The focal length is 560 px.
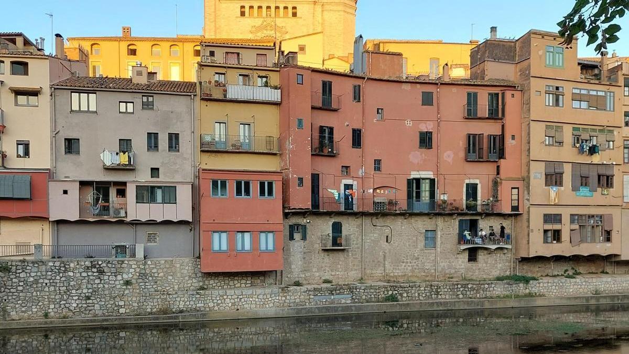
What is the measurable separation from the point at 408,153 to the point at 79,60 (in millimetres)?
22623

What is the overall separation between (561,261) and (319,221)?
54.7ft

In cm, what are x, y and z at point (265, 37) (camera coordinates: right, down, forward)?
(-540, -1537, 6216)

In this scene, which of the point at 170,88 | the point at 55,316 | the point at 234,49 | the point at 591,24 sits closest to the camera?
the point at 591,24

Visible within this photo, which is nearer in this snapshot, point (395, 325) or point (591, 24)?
point (591, 24)

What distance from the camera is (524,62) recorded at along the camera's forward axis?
3609cm

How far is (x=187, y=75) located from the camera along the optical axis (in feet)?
187

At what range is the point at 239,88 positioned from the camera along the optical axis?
32438mm

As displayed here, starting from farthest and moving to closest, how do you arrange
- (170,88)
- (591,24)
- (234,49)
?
(234,49) > (170,88) > (591,24)

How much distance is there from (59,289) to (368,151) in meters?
18.9

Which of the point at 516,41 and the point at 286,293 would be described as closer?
the point at 286,293

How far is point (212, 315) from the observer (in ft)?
94.4

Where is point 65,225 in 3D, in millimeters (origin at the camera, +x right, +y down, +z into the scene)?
(-13520, 2616, 30578)

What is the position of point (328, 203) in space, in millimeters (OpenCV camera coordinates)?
(861, 1597, 33688)

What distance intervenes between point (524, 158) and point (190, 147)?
2075cm

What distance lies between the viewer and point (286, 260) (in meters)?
32.1

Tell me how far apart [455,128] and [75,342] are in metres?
24.9

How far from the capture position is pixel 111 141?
31250 mm

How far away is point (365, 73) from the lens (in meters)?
36.9

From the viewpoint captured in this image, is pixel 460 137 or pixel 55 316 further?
pixel 460 137

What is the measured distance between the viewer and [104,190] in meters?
31.5

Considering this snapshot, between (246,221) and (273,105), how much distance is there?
23.8 feet

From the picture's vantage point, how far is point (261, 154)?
3284 cm
